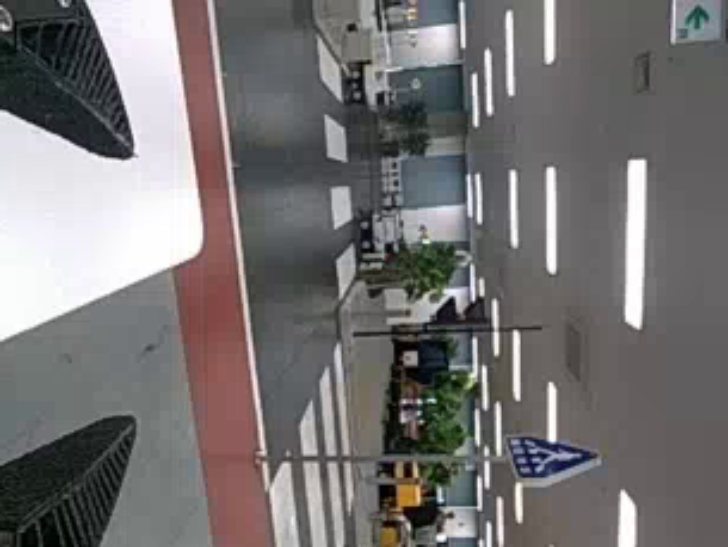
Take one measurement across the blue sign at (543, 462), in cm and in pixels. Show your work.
Actual size ≈ 46.0 cm
Edges: (511, 462), (597, 462)
Apparent size = 597 − 511 = 86 px
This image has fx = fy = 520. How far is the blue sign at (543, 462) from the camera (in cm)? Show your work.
Depth = focal length × actual size / apparent size = 520 × 46.0 / 86 = 278.1 cm
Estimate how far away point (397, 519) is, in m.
8.421
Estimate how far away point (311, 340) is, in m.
5.127
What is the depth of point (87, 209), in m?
0.429
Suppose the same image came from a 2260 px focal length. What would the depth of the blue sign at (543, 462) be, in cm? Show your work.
Depth = focal length × actual size / apparent size = 2260 × 46.0 / 86 = 1208.8 cm
